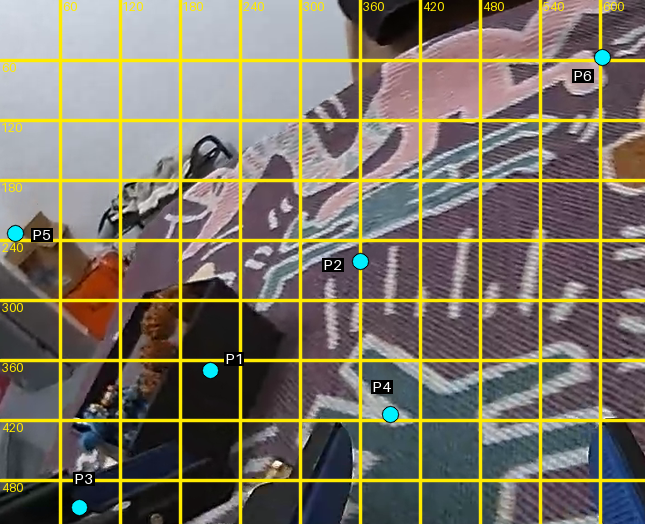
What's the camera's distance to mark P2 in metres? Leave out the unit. 0.354
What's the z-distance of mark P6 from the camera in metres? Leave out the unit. 0.341
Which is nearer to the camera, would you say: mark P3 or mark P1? mark P3
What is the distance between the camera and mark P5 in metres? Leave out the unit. 2.583
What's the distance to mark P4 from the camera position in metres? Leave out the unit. 0.253
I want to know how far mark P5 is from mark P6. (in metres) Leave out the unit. 2.880
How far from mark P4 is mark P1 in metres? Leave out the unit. 0.113
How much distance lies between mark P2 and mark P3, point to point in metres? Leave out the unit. 0.222
